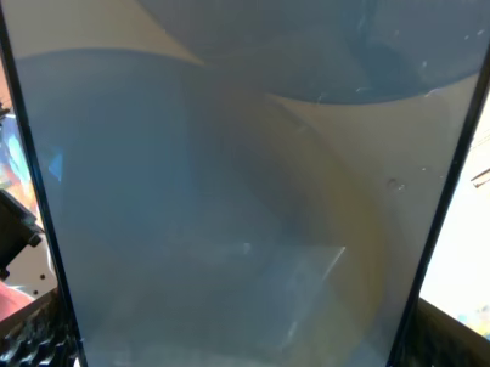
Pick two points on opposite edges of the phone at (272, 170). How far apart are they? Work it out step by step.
Actual span ≈ 7.7 cm
Edge pixels: (31, 170), (458, 170)
Span in the image = 458 - 31 = 427 px
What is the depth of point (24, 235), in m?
0.43
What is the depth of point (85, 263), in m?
0.08
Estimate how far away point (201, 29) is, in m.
0.06
